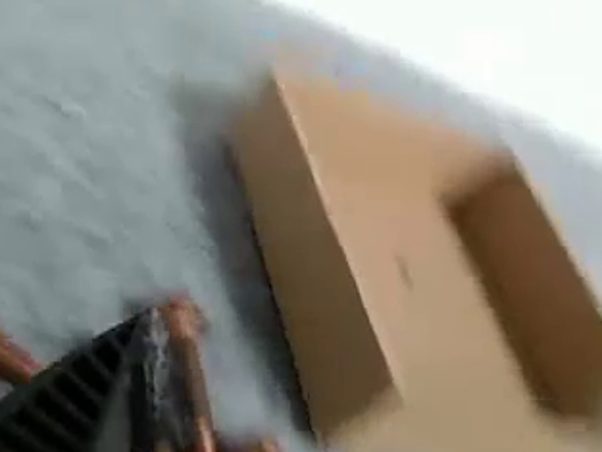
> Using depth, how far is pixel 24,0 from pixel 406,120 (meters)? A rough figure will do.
0.17
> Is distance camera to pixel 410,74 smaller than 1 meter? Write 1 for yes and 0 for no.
1
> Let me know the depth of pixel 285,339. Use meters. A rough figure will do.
0.30
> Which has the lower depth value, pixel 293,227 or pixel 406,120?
pixel 293,227
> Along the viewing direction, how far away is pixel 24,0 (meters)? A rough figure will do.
0.34
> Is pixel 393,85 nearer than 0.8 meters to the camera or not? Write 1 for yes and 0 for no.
1
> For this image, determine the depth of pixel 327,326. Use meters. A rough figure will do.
0.29
